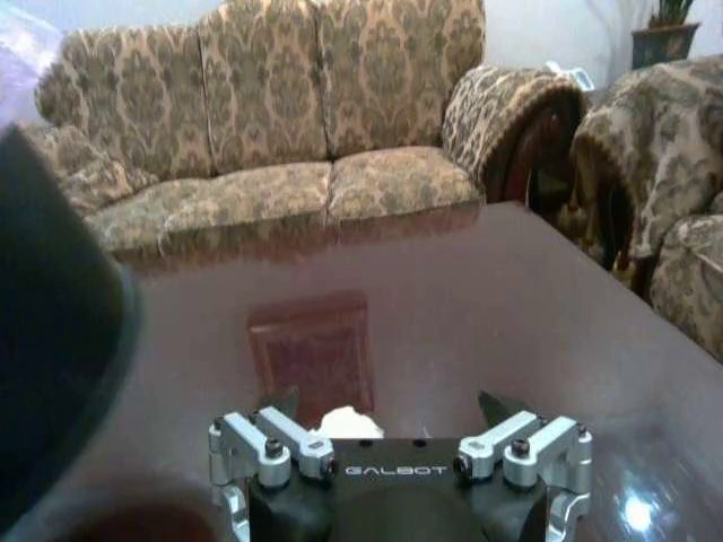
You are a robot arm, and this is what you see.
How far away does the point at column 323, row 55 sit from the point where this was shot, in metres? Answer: ~1.67 m
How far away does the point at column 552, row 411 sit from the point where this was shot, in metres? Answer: ~0.39 m
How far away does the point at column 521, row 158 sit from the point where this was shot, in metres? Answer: ~1.20 m
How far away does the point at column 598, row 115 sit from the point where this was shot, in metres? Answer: ~1.00 m
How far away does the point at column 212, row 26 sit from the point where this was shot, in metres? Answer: ~1.65 m
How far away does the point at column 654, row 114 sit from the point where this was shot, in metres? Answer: ~0.93 m
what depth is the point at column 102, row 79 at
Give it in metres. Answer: ~1.65 m
